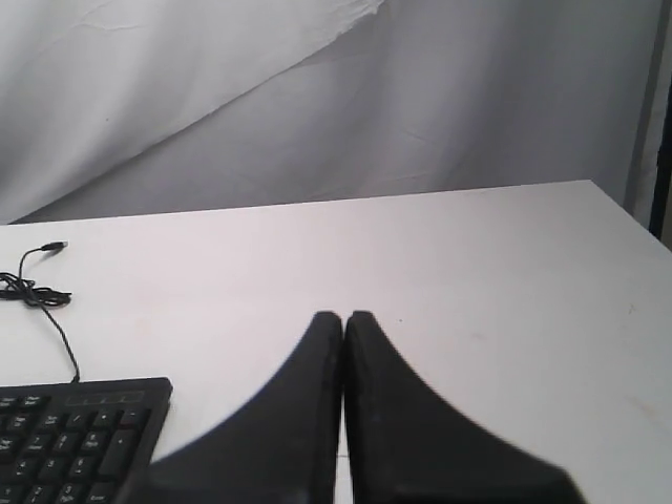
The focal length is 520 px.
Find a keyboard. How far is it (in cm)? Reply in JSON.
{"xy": [74, 438], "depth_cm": 34.5}
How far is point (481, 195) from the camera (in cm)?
67.3
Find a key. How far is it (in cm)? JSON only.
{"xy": [122, 445], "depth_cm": 33.5}
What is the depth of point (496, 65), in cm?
87.9
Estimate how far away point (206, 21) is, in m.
0.826
